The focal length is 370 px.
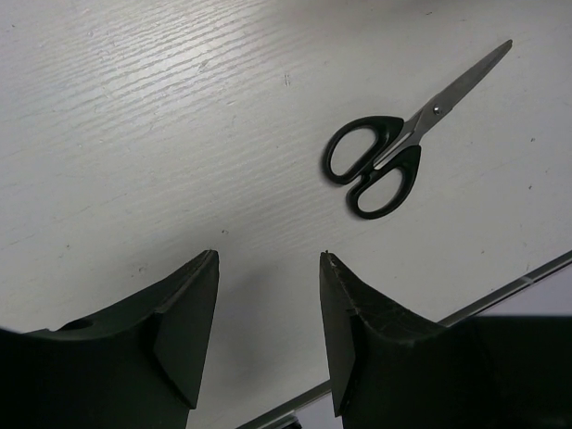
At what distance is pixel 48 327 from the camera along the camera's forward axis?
0.687 ft

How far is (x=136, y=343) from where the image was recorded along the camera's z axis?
0.070 metres

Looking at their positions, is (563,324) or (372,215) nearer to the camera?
(563,324)

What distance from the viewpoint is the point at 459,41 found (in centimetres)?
23.8

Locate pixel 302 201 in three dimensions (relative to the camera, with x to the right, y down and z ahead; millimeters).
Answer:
(11, -8, 233)

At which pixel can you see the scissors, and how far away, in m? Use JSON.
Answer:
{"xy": [380, 160], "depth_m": 0.238}

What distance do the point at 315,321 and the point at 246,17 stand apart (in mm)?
196

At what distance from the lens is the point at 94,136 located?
19.7 centimetres

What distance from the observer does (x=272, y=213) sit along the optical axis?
0.229 m

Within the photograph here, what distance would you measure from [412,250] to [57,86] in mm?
240

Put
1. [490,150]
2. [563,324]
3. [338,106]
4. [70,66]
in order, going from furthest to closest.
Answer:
1. [490,150]
2. [338,106]
3. [70,66]
4. [563,324]

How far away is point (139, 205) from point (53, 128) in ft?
0.196

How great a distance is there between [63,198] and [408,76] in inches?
8.67

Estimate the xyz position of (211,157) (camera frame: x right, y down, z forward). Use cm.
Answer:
(-4.4, -3.3, 21.5)

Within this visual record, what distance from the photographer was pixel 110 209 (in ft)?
0.677

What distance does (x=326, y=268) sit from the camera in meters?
0.125

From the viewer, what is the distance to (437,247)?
0.264 m

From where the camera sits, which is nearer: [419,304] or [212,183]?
[212,183]
